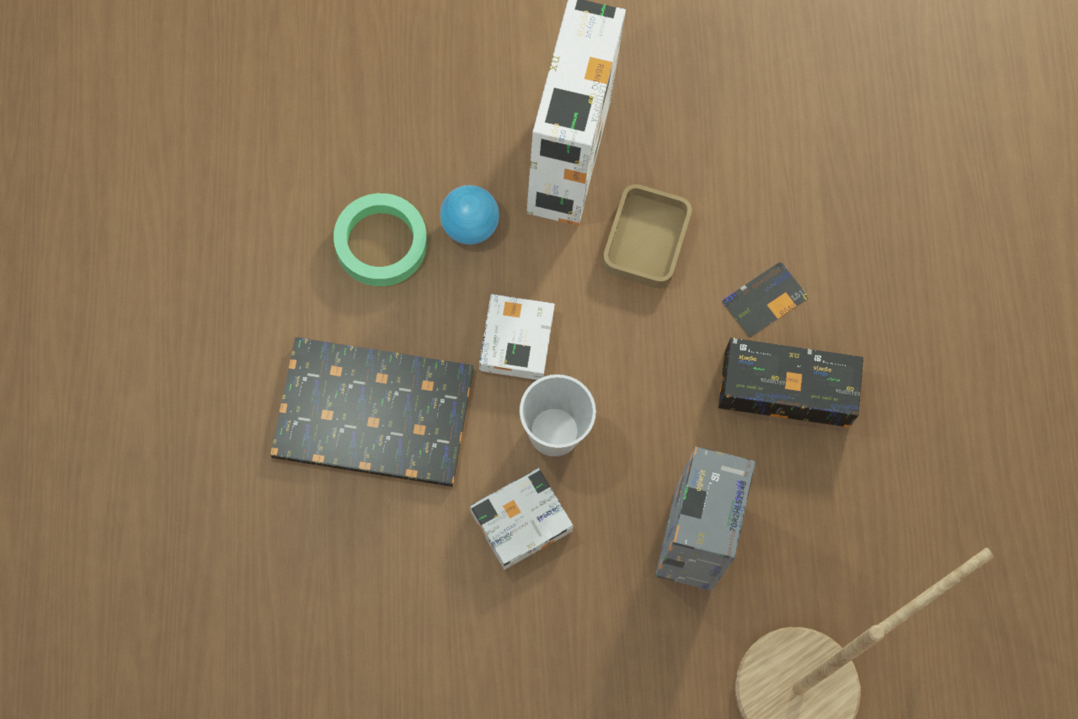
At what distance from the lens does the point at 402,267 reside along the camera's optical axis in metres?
1.94

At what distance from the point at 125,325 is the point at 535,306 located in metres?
0.46

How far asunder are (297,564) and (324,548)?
33mm

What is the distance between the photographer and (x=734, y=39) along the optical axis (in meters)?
2.07

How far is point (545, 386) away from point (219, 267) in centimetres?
40.5

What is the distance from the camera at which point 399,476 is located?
1875 mm

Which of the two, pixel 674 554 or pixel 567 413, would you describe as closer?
pixel 674 554

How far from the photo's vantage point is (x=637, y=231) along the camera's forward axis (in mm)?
1983

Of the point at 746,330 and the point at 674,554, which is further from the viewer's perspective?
the point at 746,330

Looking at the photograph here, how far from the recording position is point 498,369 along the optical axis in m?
1.91

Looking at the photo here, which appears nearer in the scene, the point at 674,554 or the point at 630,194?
the point at 674,554

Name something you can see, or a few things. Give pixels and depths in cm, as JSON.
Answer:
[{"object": "box", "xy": [521, 519], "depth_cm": 184.7}]

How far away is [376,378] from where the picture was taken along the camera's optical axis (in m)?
1.91

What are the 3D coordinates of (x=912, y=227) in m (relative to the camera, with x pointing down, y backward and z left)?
(-0.153, -2.000, -0.435)

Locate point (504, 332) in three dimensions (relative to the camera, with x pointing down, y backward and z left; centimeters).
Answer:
(-3.0, -191.3, 3.9)

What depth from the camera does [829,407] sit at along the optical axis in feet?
6.16

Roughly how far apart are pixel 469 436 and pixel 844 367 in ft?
1.38

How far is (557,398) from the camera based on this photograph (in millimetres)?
1888
